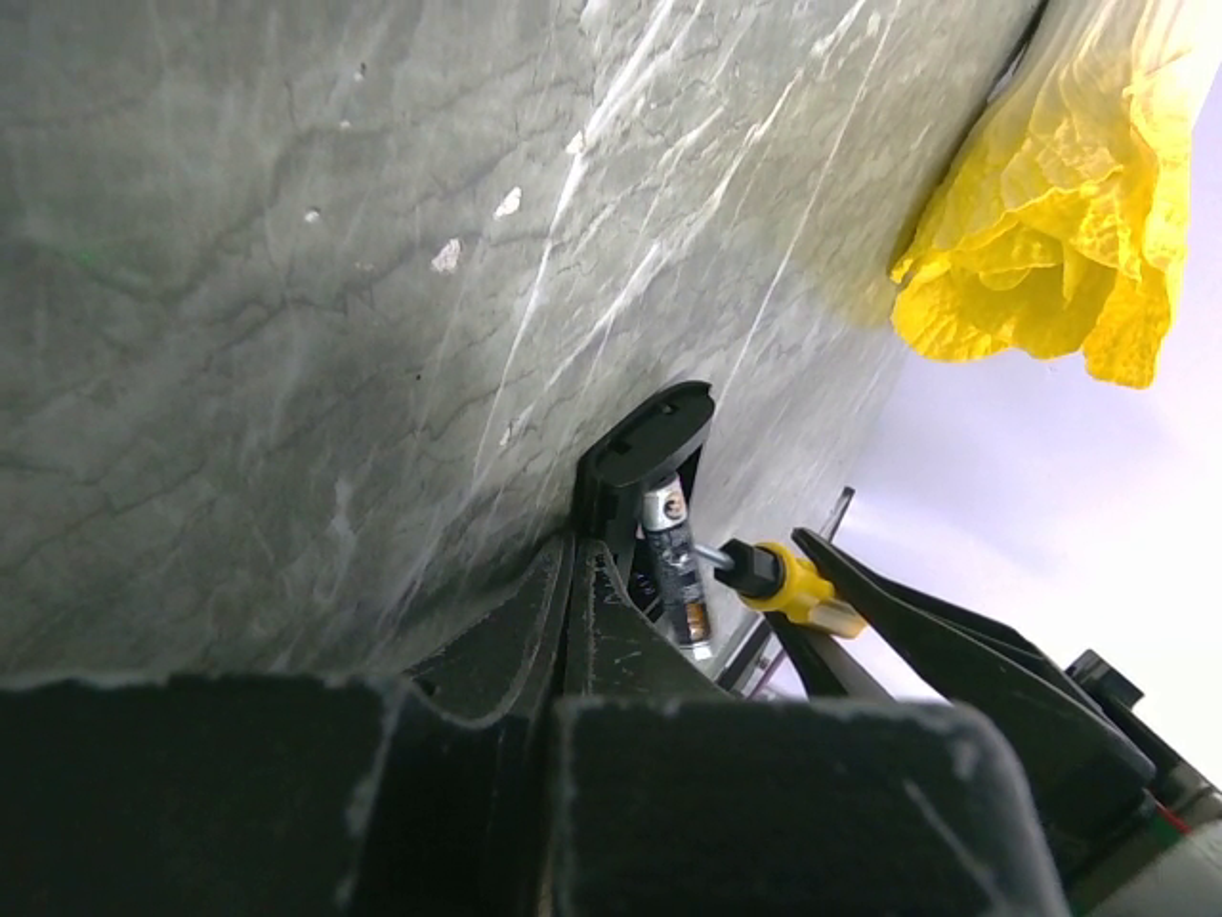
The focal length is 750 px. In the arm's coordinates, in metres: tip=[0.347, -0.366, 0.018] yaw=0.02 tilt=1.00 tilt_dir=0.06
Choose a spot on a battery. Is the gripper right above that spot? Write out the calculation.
Battery: at (663, 511)
Spot straight below the gripper: (560, 541)
Offset right in the image ≈ 0.017 m
Offset up in the image ≈ 0.003 m
Image right, in the arm's axes = (cos(yaw), sin(yaw)) = (cos(0.02), sin(0.02)) = (1.000, 0.020)
Image up, in the arm's axes = (-sin(yaw), cos(yaw)) = (-0.020, 1.000)
Move = offset right × image right + offset up × image up = 0.017 × (1.000, 0.020) + 0.003 × (-0.020, 1.000) = (0.017, 0.003) m
New position = tip + move = (0.347, -0.366) + (0.017, 0.003) = (0.364, -0.363) m
Length of the move = √(0.017² + 0.003²) = 0.017 m
Lined up (within 0.02 m)? 0.017 < 0.02, so yes
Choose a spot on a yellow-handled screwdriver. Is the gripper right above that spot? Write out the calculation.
Yellow-handled screwdriver: at (774, 581)
Spot straight below the gripper: (560, 541)
Offset right in the image ≈ 0.049 m
Offset up in the image ≈ -0.049 m
Image right, in the arm's axes = (cos(yaw), sin(yaw)) = (cos(0.02), sin(0.02)) = (1.000, 0.020)
Image up, in the arm's axes = (-sin(yaw), cos(yaw)) = (-0.020, 1.000)
Move = offset right × image right + offset up × image up = 0.049 × (1.000, 0.020) + (-0.049) × (-0.020, 1.000) = (0.050, -0.048) m
New position = tip + move = (0.347, -0.366) + (0.050, -0.048) = (0.397, -0.414) m
Length of the move = √(0.050² + (-0.048)²) = 0.069 m
Lined up (within 0.02 m)? 0.069 ≥ 0.02, so no
